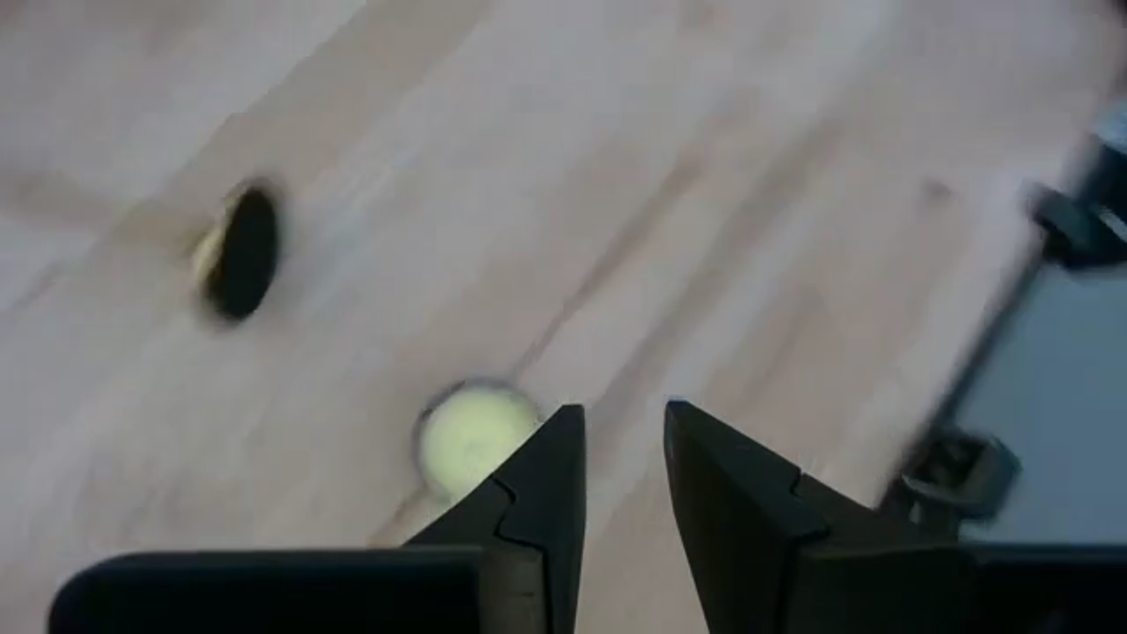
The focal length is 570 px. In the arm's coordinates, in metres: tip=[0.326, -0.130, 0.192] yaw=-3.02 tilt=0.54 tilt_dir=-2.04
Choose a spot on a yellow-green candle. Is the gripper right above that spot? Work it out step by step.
Yellow-green candle: at (472, 434)
Going straight down, the gripper lands at: (480, 395)
Offset right in the picture ≈ -0.003 m
Offset up in the picture ≈ -0.018 m
Picture right, in the arm's axes = (cos(yaw), sin(yaw)) = (cos(-3.02), sin(-3.02)) = (-0.993, -0.121)
Picture up, in the arm's axes = (-sin(yaw), cos(yaw)) = (0.121, -0.993)
Move = offset right × picture right + offset up × picture up = -0.003 × (-0.993, -0.121) + (-0.018) × (0.121, -0.993) = (0.001, 0.018) m
Goal = tip + move = (0.326, -0.130) + (0.001, 0.018) = (0.327, -0.112) m
Distance to move = √(0.001² + 0.018²) = 0.018 m
Lined up (within 0.02 m)? 0.018 < 0.02, so yes
